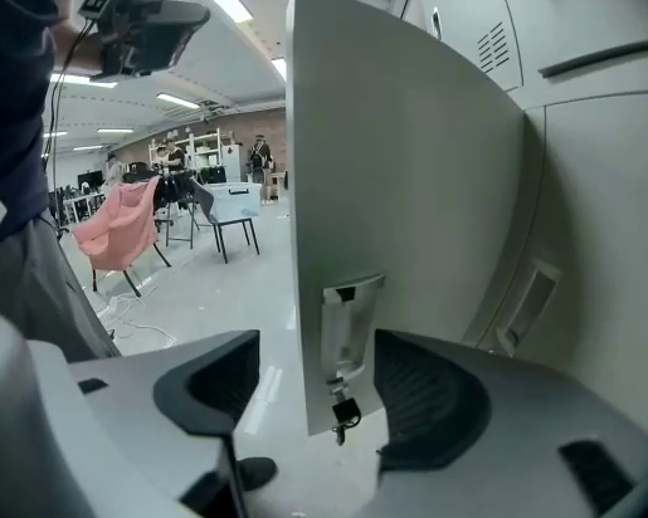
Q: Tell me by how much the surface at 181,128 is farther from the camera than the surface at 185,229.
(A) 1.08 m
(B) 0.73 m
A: A
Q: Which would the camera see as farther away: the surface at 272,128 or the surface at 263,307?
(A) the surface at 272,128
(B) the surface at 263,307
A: A
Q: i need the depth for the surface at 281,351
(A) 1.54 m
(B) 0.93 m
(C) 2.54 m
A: B
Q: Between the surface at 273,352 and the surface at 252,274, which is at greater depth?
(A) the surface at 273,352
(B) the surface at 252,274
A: B
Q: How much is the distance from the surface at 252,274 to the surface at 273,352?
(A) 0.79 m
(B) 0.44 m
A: A
